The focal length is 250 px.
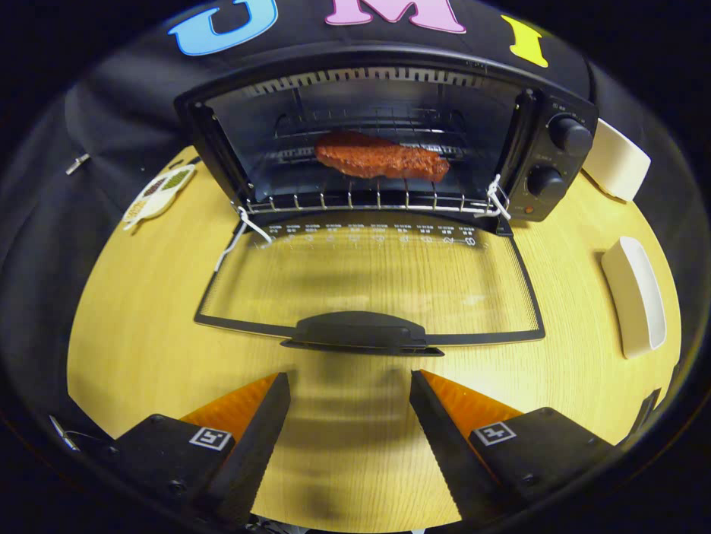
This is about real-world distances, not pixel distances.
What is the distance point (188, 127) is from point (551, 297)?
37.8 cm

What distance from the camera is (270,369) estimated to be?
0.604 ft

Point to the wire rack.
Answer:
(369, 200)

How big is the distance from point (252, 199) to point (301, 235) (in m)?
0.069

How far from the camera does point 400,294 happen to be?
20.7cm

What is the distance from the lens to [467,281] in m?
0.207

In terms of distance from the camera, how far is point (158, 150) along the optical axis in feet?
1.735

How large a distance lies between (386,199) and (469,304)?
0.128 metres

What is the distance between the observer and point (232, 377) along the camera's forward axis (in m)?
0.183

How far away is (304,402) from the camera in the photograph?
168 millimetres

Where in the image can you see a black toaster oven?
(554,158)

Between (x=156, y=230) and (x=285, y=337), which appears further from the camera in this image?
(x=156, y=230)

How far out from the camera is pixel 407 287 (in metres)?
0.209

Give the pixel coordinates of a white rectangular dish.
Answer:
(635, 298)

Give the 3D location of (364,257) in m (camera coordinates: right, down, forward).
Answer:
(0.009, -0.010, 0.227)

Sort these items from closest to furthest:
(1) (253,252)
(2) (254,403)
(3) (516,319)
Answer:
1. (2) (254,403)
2. (3) (516,319)
3. (1) (253,252)

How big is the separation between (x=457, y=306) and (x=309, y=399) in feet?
0.495

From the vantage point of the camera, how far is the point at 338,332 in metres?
0.188

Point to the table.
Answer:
[140,328]

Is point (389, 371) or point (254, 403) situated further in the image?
point (389, 371)

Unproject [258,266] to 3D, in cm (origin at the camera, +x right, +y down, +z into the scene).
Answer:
(-9.6, -0.1, 23.4)
